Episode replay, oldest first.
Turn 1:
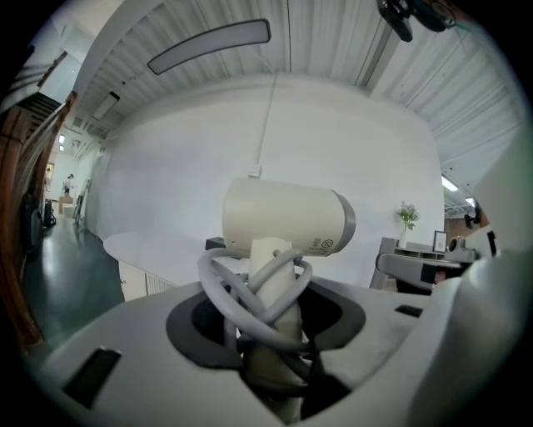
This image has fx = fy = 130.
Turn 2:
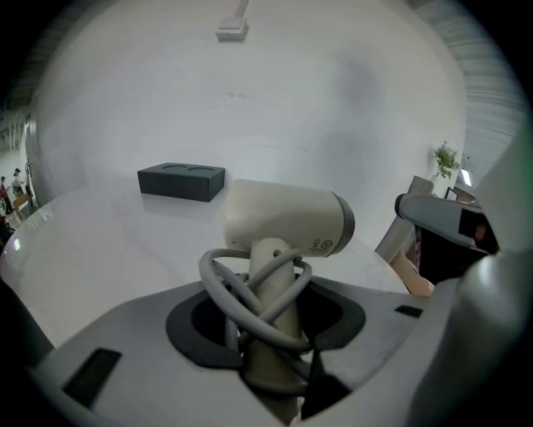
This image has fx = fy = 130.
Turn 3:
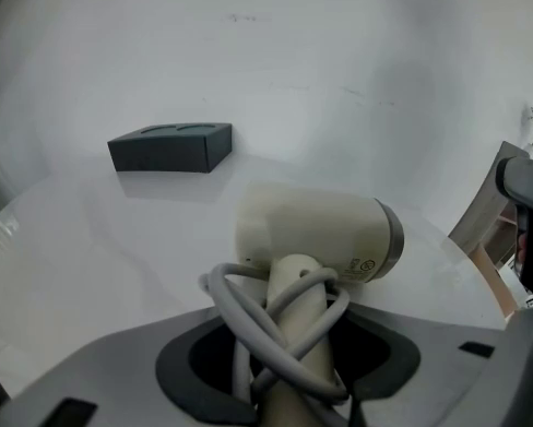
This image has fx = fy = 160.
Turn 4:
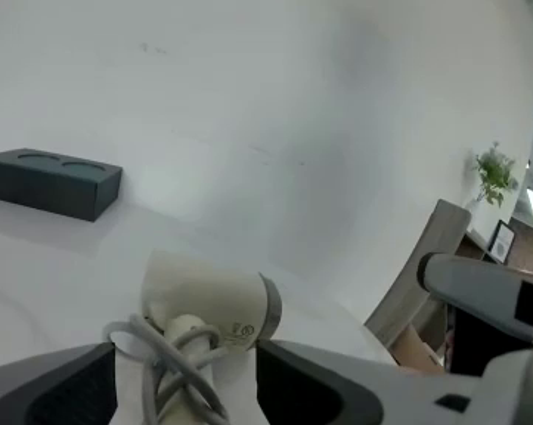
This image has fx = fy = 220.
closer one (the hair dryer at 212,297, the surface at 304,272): The hair dryer at 212,297
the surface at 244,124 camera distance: 18.0 in
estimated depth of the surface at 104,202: 12.2 in
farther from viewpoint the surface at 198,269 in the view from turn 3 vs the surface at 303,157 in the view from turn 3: The surface at 303,157 in the view from turn 3
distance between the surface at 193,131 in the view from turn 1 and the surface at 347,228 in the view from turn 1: 56.9 in
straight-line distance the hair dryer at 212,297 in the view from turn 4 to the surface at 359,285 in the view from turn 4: 29.0 in
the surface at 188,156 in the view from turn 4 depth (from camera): 17.1 in
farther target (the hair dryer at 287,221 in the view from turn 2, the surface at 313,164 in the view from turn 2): The surface at 313,164 in the view from turn 2
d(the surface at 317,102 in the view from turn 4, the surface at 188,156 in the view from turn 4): 12.3 in
